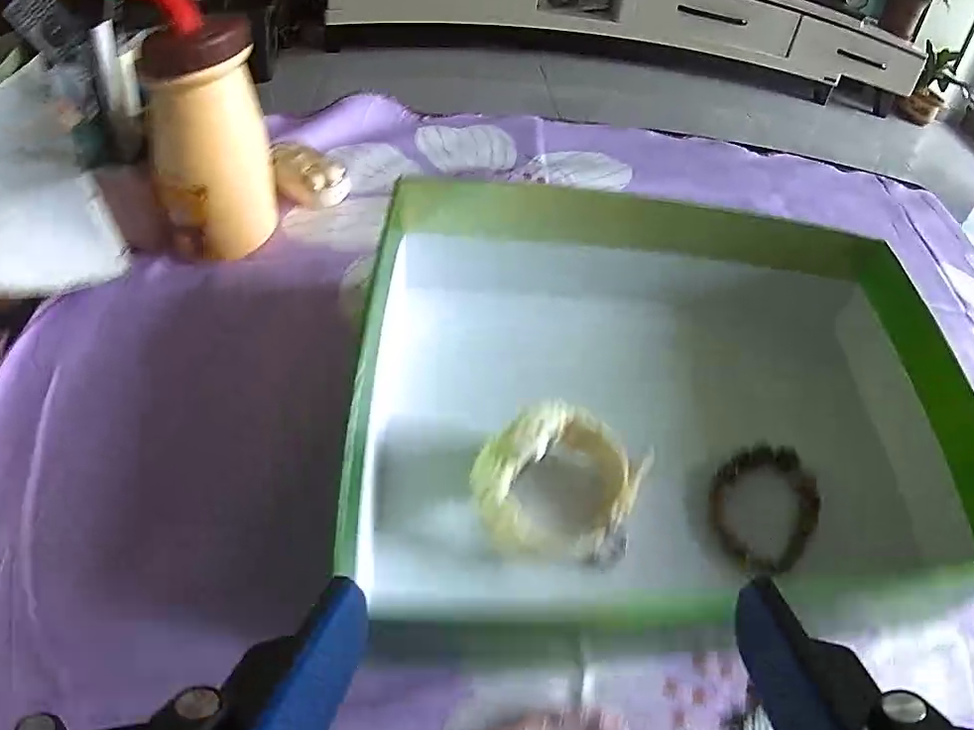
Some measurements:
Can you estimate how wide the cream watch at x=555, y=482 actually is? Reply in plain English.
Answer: Probably around 0.067 m.
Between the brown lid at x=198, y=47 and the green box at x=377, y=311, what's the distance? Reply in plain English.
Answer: I'd say 0.176 m.
